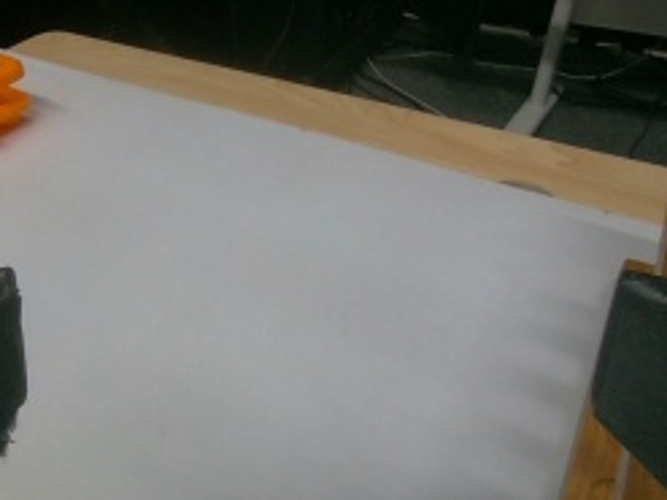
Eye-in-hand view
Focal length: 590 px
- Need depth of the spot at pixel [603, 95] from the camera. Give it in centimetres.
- 177.9cm.
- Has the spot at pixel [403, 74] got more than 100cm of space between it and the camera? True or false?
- True.
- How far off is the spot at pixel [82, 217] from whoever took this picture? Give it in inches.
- 13.7in.
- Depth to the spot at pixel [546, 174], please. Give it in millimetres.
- 424mm.
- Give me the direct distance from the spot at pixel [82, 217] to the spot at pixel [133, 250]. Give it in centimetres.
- 5.0cm.
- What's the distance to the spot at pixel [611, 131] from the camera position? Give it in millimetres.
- 1643mm.
